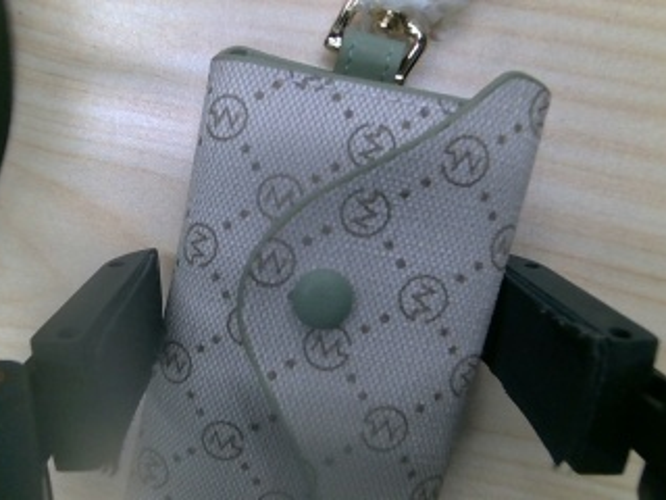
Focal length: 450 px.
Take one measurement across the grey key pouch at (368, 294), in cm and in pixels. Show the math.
True size ≈ 5.8 cm
Edges: (178, 256), (488, 319)
Apparent size = √((488 - 178)² + (319 - 256)²) = 316 px
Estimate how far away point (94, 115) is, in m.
0.103
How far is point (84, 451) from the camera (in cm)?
6.6
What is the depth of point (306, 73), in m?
0.079
